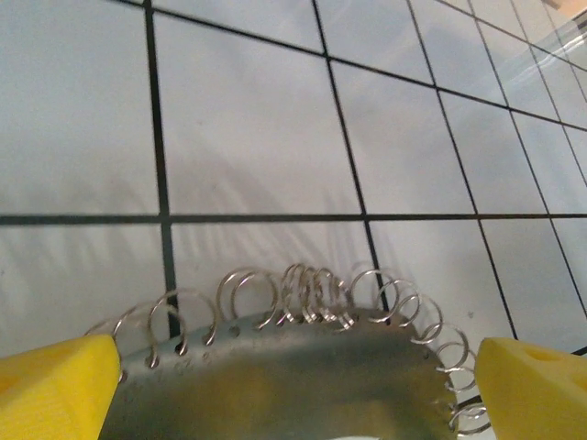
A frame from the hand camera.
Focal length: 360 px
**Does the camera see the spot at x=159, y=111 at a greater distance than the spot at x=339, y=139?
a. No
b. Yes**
a

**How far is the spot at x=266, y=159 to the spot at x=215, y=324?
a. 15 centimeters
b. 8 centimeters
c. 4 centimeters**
b

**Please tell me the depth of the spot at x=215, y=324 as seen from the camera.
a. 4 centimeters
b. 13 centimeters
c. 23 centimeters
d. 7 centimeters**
b

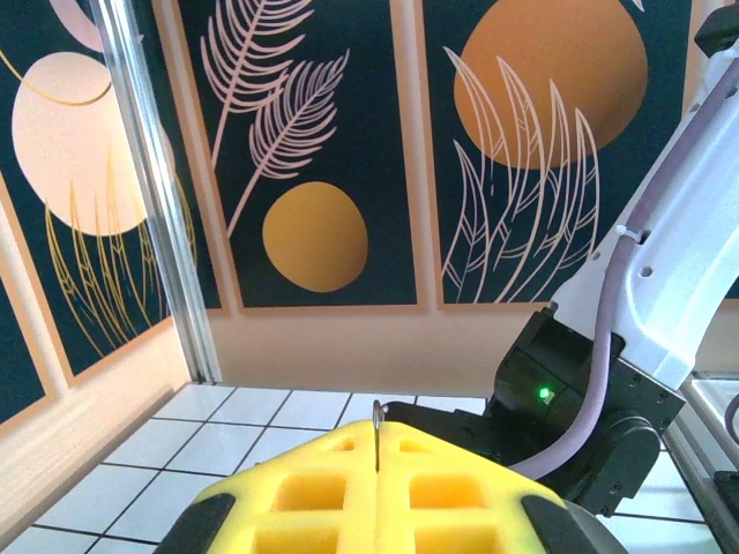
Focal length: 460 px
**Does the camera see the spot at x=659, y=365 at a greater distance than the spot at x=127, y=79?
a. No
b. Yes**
a

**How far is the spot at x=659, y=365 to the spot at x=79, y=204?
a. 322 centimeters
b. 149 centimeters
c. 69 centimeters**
c

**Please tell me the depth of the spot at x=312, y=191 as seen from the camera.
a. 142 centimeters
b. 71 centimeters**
b

